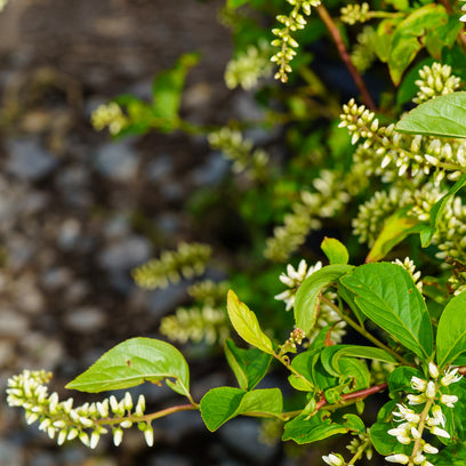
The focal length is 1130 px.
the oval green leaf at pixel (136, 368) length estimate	4.7 cm
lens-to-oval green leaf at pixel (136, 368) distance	44.5 cm
